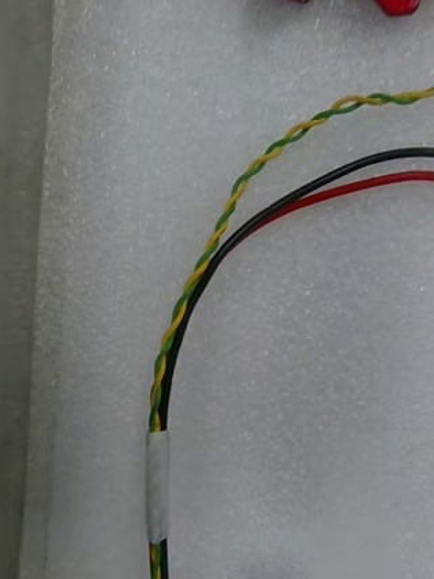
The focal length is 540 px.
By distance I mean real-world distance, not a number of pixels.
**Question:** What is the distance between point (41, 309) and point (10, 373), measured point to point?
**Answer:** roughly 16 mm

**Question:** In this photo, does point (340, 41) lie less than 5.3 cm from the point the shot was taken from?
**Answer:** no

